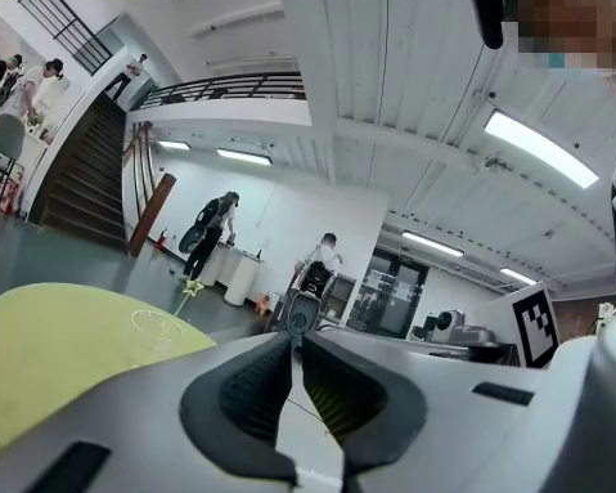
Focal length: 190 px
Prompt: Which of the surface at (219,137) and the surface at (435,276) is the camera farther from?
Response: The surface at (435,276) is the more distant one.

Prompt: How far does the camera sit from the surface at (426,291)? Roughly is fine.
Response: Close to 15 feet.

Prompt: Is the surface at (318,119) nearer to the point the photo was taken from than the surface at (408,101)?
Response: No

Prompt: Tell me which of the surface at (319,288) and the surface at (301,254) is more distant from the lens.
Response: The farther one is the surface at (301,254).

